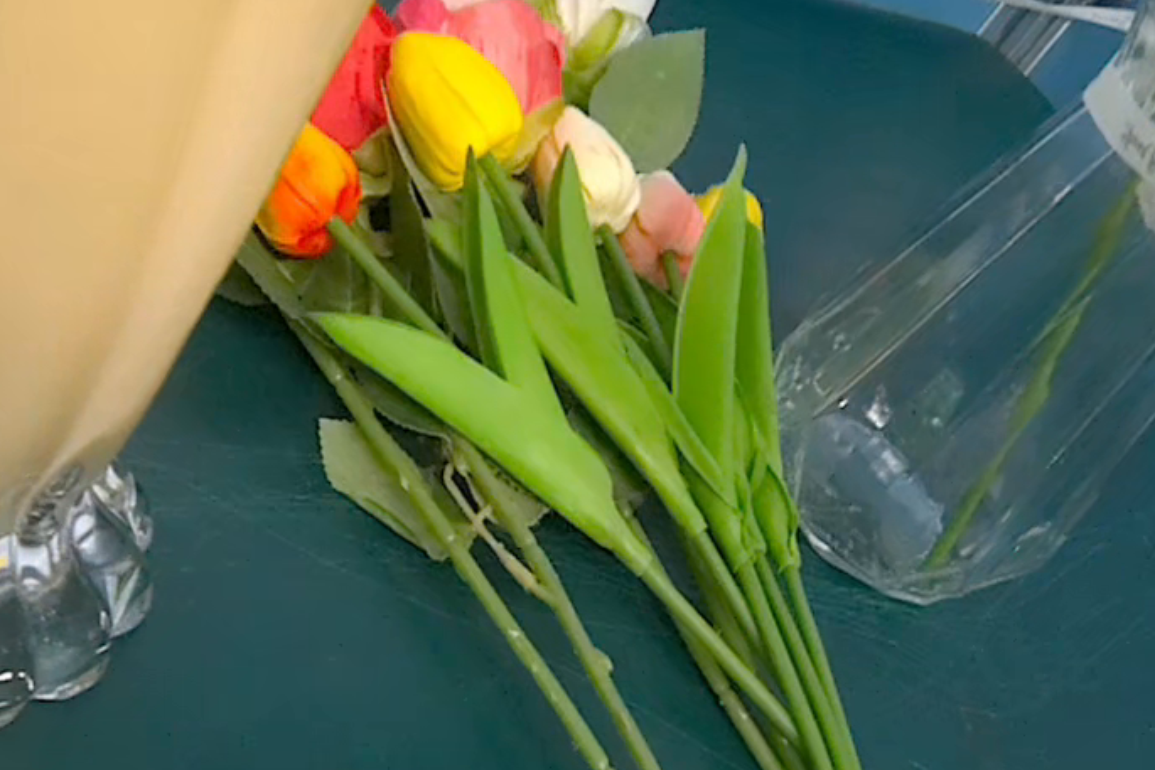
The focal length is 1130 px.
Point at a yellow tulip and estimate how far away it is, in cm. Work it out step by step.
Location: (454, 105)
Endpoints: (398, 39), (485, 155)
Apparent size = √((485 − 398)² + (155 − 39)²) = 145 px
Real size ≈ 4.0 cm
Depth = focal length × real size / apparent size = 1130 × 4.0 / 145 = 31.2 cm
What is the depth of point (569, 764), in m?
0.282
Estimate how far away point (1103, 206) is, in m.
0.295
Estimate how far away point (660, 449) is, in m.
0.316
